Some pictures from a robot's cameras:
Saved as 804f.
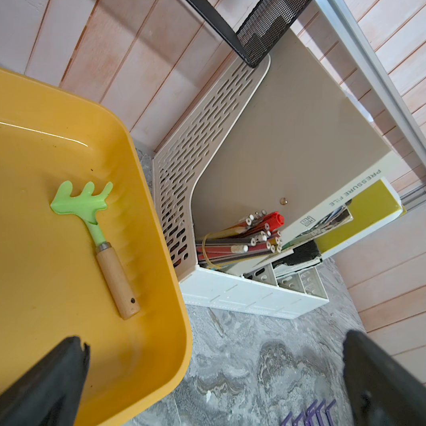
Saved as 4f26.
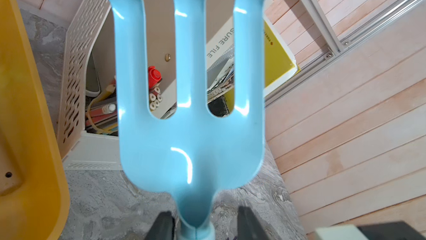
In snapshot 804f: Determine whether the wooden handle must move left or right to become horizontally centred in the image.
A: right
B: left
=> A
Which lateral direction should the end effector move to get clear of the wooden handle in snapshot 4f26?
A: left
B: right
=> B
